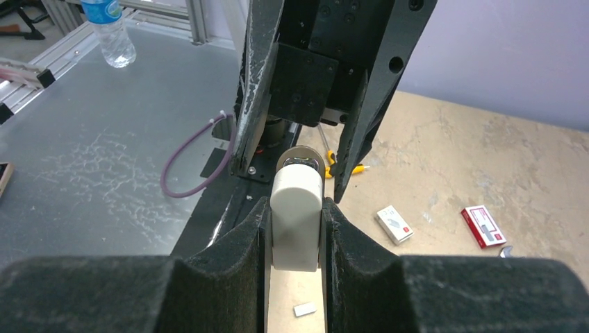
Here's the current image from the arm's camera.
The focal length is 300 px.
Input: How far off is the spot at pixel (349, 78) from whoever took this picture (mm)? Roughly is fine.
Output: Around 202 millimeters.
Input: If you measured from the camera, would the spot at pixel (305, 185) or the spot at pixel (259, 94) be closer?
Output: The spot at pixel (305, 185) is the nearer one.
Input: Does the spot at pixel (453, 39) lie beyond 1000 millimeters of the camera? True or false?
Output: false
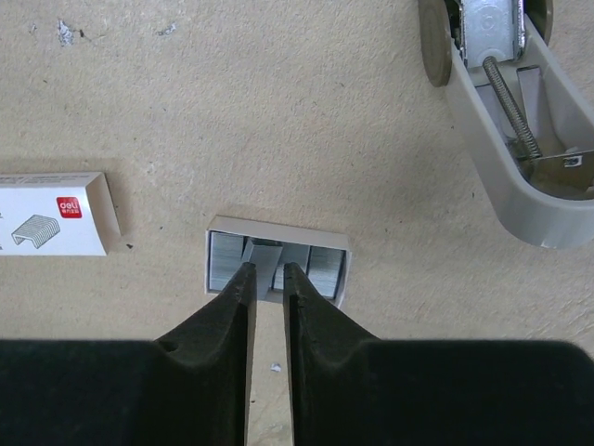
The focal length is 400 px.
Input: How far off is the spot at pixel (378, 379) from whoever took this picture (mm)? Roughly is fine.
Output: Around 33 millimeters.
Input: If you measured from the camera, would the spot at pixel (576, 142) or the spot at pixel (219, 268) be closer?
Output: The spot at pixel (576, 142) is the nearer one.
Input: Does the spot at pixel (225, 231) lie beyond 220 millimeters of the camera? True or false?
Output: false
